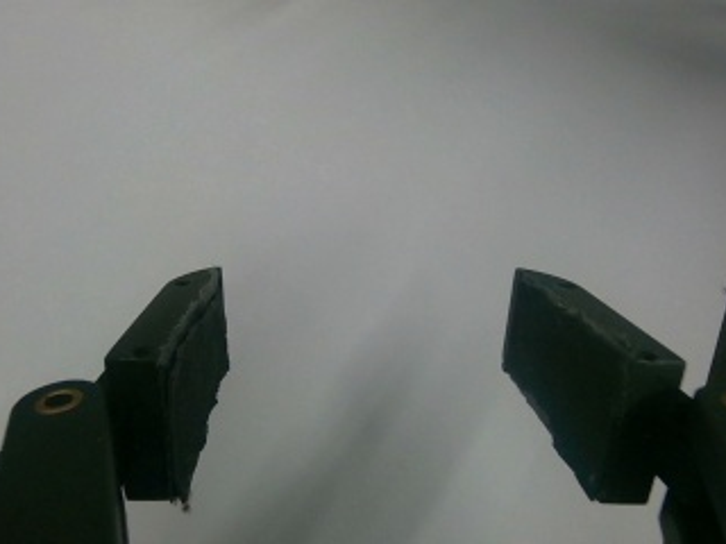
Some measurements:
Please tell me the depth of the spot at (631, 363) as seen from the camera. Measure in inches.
2.8 in
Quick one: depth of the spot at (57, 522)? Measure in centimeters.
4.7 cm
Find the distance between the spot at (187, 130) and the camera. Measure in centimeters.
23.4 cm
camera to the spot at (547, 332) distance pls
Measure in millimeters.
92 mm
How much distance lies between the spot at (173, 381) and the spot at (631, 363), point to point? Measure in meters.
0.066 m
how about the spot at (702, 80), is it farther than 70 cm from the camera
Nope
